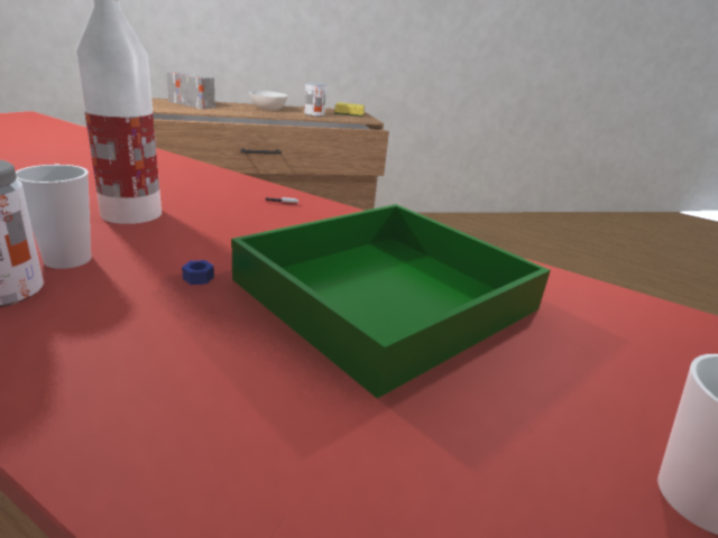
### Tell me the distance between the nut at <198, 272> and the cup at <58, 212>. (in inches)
6.5

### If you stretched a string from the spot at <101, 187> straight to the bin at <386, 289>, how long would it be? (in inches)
17.4

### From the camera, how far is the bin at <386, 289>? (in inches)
23.9

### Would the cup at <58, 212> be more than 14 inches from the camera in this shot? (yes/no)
Yes

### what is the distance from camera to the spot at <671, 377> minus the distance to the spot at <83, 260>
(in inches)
-3.6

